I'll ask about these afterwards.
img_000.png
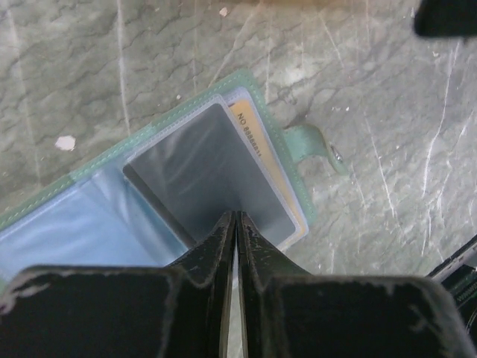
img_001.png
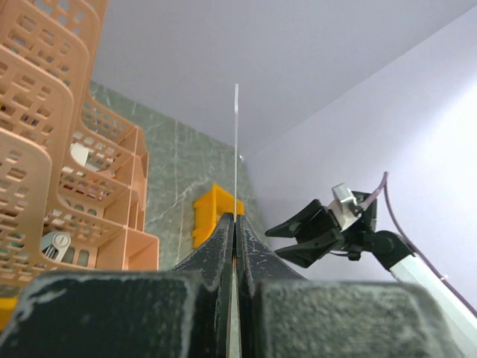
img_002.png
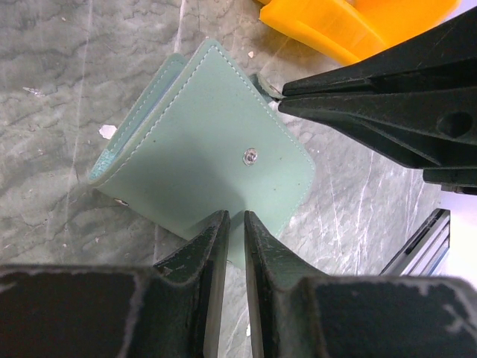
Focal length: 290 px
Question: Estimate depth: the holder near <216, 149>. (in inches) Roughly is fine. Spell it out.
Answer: five inches

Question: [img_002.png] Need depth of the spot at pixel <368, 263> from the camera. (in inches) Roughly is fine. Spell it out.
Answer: thirteen inches

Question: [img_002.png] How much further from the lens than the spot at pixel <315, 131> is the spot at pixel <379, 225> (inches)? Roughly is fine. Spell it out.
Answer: four inches

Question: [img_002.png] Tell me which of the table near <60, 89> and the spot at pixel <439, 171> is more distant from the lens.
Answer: the spot at pixel <439, 171>

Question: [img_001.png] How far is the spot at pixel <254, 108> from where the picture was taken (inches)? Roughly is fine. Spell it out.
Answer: thirty-eight inches

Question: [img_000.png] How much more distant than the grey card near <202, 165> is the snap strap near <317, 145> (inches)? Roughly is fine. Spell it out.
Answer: one inch

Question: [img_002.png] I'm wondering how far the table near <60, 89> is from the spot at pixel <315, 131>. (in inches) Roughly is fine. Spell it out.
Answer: seven inches

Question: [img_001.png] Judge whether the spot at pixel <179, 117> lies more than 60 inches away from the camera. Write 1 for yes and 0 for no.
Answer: 0

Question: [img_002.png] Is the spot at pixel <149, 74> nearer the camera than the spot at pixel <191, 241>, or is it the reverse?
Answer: the spot at pixel <191, 241>

